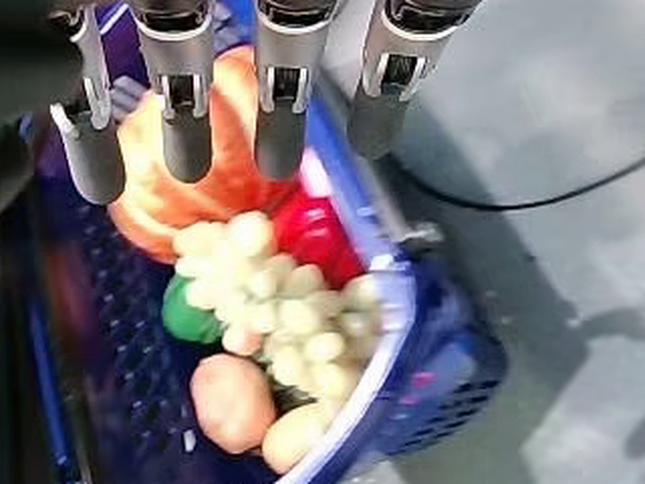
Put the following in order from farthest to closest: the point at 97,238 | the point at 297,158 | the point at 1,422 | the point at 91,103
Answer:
the point at 97,238 → the point at 1,422 → the point at 297,158 → the point at 91,103

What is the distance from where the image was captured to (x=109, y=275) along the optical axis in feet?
1.885

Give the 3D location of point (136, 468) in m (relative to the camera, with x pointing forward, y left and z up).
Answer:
(0.449, 0.138, -0.170)

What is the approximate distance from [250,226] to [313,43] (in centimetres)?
30.9

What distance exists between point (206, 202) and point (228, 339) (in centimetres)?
12.6

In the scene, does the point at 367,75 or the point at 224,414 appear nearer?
the point at 367,75

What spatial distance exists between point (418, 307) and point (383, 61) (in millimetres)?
178

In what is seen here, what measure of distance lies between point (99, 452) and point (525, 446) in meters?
0.412

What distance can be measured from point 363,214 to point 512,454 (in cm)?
40.5

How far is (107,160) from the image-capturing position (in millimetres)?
164

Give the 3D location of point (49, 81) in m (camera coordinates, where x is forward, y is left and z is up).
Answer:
(0.063, 0.027, 0.016)

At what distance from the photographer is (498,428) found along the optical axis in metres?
0.652

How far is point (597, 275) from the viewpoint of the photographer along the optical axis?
2.118ft

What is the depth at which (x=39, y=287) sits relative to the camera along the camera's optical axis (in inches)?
19.56

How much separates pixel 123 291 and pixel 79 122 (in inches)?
17.62

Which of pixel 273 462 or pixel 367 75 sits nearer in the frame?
pixel 367 75

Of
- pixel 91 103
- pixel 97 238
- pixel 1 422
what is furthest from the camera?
pixel 97 238

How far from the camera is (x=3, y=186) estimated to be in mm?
64

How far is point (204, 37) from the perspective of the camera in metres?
0.150

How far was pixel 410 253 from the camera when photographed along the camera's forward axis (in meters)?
0.325

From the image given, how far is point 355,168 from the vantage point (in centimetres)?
35.4

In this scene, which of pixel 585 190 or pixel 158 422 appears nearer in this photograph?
pixel 158 422

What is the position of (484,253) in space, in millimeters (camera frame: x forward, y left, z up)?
(705, -167, -15)
